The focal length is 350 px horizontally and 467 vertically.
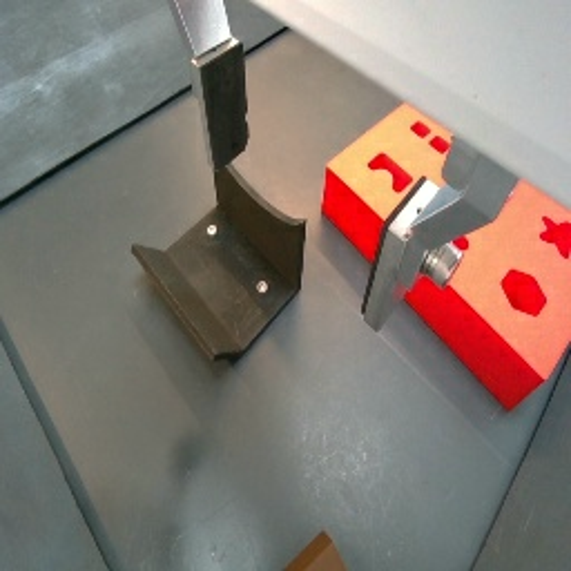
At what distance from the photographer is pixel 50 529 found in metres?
0.23

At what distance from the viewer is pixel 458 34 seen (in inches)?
2.46

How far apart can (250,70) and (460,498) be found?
1.551 feet

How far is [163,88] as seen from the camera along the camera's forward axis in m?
0.47

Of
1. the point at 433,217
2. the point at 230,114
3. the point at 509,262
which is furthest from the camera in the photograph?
the point at 509,262

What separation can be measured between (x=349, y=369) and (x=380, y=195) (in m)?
0.13

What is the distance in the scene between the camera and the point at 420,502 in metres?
0.26

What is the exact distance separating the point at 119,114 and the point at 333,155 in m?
0.27

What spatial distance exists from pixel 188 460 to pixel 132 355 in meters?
0.09

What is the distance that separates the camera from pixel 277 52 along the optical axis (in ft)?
1.75

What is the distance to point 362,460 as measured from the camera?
10.78 inches

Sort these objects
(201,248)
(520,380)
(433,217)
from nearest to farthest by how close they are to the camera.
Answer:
(433,217) → (520,380) → (201,248)

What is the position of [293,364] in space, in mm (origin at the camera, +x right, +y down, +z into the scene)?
(13, 53, 309)

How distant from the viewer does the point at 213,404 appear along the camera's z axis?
0.957 feet

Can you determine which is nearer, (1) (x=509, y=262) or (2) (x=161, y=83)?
(1) (x=509, y=262)

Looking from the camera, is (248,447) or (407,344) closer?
(248,447)

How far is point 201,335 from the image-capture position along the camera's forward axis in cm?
27.8

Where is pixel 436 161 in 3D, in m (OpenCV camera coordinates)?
(0.161, -0.095, 0.354)

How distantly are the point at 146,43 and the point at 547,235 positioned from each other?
488 mm

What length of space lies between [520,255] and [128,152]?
43.0 centimetres

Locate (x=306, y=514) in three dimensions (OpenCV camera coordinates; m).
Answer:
(0.020, 0.127, 0.256)

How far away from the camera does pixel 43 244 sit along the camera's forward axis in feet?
1.19

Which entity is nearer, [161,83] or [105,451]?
[105,451]
